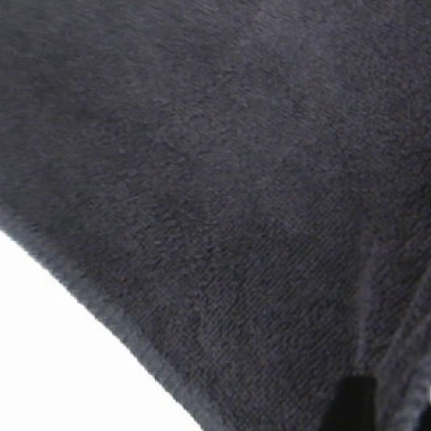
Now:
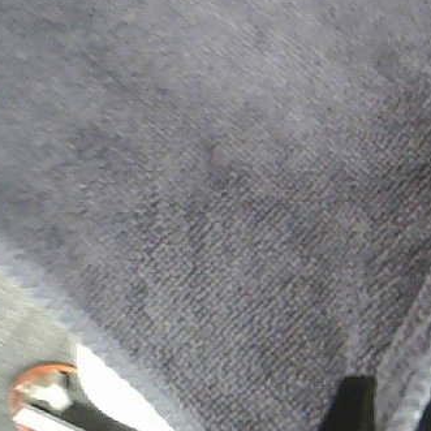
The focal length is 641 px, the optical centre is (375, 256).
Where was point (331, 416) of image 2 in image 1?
on the gripper
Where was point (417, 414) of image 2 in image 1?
on the gripper
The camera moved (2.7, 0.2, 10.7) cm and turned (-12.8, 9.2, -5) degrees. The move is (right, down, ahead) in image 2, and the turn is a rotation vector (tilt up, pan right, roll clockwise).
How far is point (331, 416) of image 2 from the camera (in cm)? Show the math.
Same point in image 1: it moves with the camera, so can't triangulate
Estimated depth ≈ 10.0 cm
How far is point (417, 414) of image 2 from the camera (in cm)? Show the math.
Same point in image 1: it moves with the camera, so can't triangulate
Estimated depth ≈ 10.0 cm
